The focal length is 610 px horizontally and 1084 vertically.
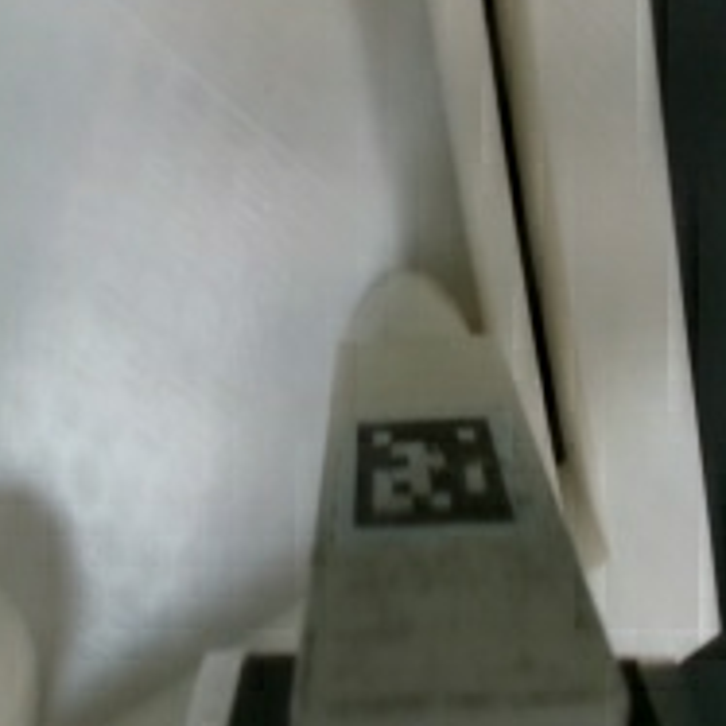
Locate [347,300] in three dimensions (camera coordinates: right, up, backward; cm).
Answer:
(-0.4, 0.8, -14.0)

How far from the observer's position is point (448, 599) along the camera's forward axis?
0.063 meters

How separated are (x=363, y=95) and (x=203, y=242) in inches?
1.56

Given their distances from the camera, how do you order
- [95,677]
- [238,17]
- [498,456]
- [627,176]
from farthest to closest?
1. [95,677]
2. [238,17]
3. [627,176]
4. [498,456]

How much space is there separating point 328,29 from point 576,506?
3.01 inches

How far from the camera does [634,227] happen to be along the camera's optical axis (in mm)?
111

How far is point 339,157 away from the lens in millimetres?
134

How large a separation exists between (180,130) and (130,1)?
0.017 m

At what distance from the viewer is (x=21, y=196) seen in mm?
137

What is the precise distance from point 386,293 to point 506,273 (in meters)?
0.031

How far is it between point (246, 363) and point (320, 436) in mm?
19

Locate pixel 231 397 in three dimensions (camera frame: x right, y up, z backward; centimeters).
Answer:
(-3.0, -0.5, -14.4)

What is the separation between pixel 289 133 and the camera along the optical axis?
0.439 feet

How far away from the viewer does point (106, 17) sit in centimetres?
13.0

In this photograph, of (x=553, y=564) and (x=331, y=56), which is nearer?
(x=553, y=564)

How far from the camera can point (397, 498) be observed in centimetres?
7.4

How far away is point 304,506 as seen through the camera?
0.148m

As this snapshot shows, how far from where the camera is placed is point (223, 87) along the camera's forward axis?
0.132 meters

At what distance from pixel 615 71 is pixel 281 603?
0.100m

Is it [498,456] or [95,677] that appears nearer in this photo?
[498,456]

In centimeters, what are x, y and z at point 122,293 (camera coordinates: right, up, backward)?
(-5.3, 0.9, -14.0)

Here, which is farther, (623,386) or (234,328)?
(234,328)

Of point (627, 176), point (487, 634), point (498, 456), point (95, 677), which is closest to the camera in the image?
point (487, 634)
